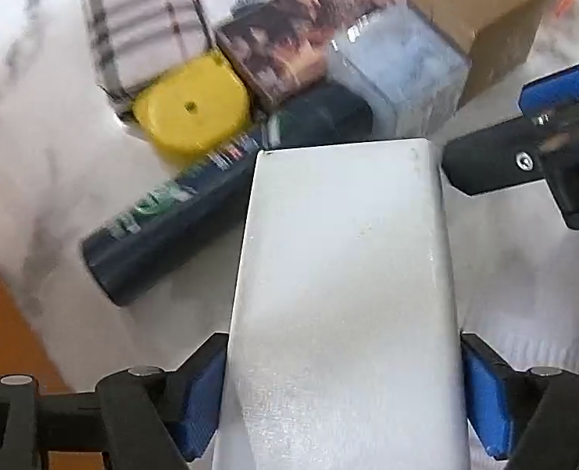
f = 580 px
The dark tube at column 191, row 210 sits 23.4 cm from the camera.
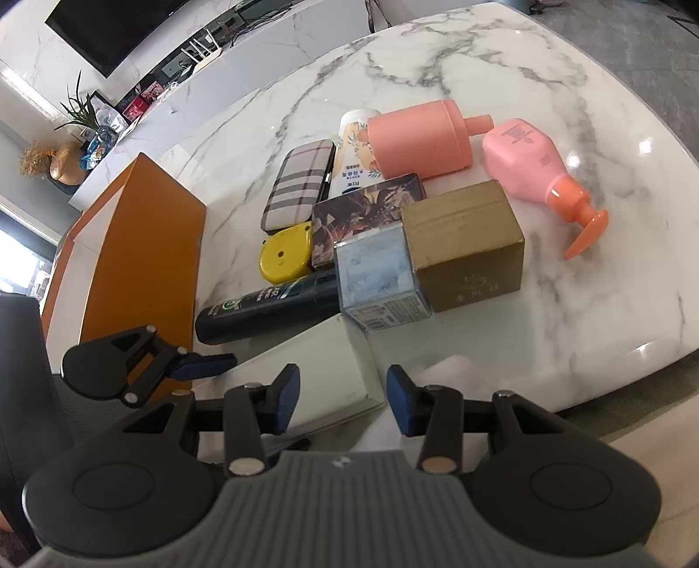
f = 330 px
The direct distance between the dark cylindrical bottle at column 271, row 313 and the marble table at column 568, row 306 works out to 19.3 cm.
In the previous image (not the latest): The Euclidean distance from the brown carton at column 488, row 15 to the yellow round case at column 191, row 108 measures 14.3 cm.
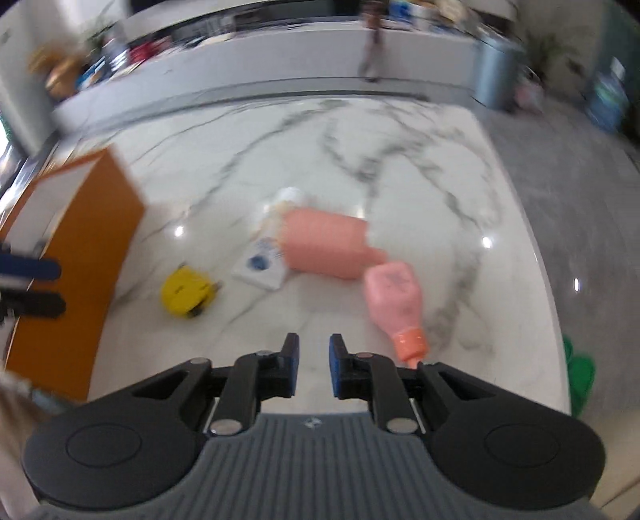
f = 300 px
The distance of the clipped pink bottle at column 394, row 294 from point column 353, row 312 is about 4.8 cm.
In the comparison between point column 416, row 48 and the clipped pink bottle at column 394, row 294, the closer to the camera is the clipped pink bottle at column 394, row 294.
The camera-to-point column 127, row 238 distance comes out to 32.3 cm.
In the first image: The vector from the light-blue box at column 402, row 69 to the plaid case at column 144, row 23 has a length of 14.4 cm.
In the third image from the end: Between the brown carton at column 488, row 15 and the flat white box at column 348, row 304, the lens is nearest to the flat white box.
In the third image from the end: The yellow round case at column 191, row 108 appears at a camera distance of 26.8 cm.
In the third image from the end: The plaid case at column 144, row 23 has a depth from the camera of 29.2 cm.
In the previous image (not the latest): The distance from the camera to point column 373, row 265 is 18.2 cm.
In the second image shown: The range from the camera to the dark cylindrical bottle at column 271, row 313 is 22.1 cm.
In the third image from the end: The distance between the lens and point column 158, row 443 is 8.0 cm.
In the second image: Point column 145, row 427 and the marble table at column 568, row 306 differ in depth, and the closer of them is point column 145, row 427.
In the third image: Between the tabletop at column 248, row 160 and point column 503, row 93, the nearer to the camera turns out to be the tabletop at column 248, row 160.
